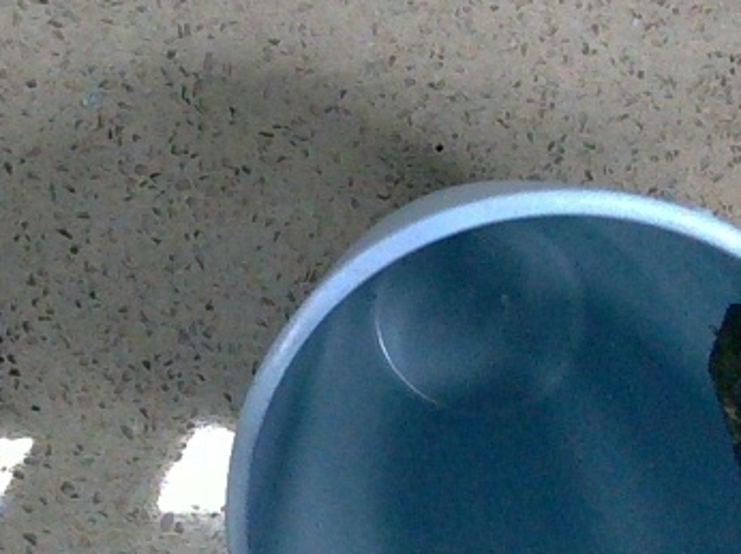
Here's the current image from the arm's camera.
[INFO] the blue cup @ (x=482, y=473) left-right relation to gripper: right
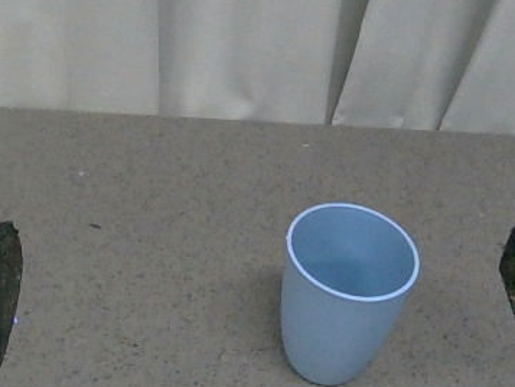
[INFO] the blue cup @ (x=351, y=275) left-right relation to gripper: right
